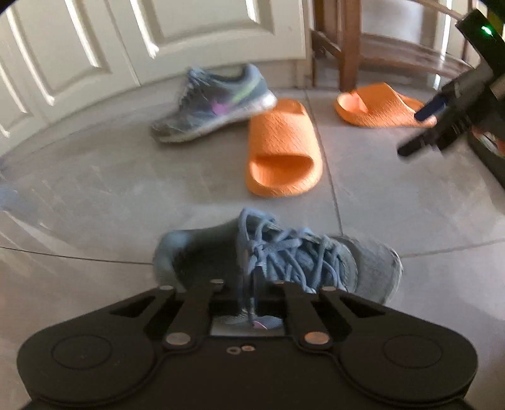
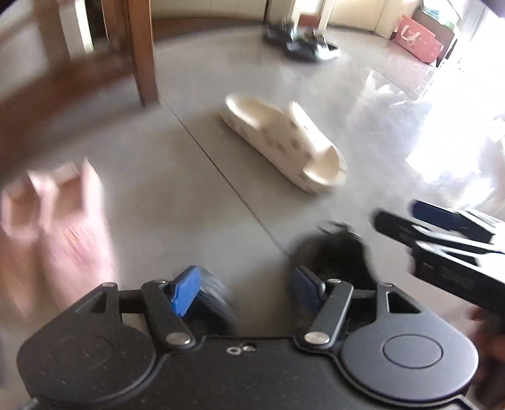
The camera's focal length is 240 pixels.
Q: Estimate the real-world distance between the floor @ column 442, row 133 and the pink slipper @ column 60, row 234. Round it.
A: Looks like 40 inches.
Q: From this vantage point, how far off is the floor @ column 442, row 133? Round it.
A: 22 inches, roughly.
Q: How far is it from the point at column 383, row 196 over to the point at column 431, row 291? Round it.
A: Close to 8 inches.
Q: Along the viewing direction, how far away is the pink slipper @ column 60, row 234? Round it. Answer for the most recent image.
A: I'd say 9 inches.
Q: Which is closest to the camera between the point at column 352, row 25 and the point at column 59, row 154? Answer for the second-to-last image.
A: That's the point at column 352, row 25.
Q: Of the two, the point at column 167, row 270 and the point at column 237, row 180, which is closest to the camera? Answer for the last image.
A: The point at column 167, row 270 sits closer.
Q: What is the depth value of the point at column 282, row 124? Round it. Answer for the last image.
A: Looks like 14 inches.
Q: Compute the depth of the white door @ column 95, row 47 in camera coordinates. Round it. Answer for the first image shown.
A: I'd say 15 inches.
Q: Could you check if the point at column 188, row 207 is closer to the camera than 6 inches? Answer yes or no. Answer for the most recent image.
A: No.
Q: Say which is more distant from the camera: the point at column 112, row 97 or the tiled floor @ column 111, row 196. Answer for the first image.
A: I'd go with the point at column 112, row 97.
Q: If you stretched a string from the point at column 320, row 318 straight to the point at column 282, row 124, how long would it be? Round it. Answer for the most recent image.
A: 14 inches
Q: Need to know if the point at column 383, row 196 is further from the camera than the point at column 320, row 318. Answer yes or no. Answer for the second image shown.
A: Yes.
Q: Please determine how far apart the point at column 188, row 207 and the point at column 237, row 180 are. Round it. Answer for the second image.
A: approx 4 inches
